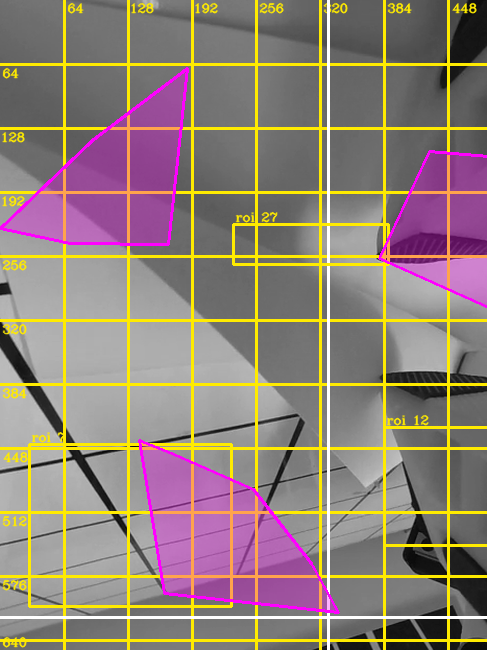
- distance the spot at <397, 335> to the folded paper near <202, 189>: 7 cm.
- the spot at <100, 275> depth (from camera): 10 cm.
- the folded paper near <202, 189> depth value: 9 cm.
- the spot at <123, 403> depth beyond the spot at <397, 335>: 3 cm.
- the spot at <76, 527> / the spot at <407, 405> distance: 24 cm.
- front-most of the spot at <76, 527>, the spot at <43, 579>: The spot at <76, 527>.
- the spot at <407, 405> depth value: 8 cm.
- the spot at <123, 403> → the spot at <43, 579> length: 28 cm.
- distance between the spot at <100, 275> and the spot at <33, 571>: 30 cm.
